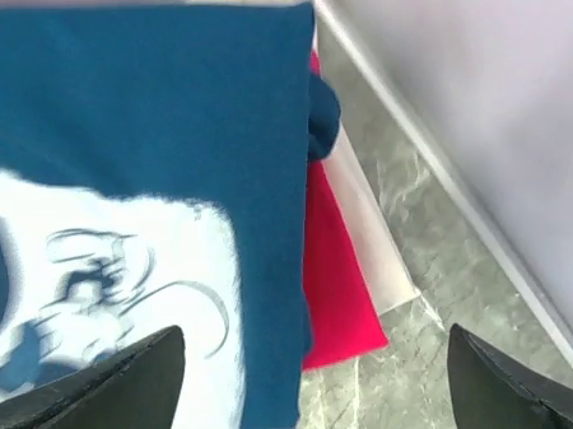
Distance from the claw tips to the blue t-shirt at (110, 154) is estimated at 133mm.
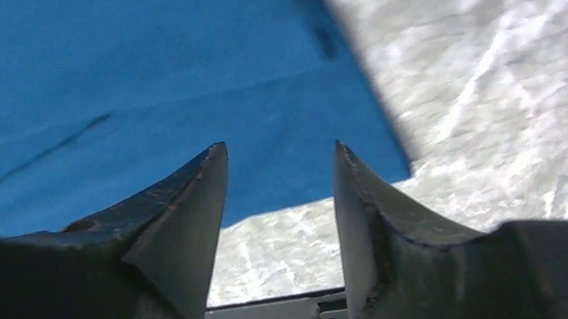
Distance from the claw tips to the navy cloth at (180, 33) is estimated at 101mm.
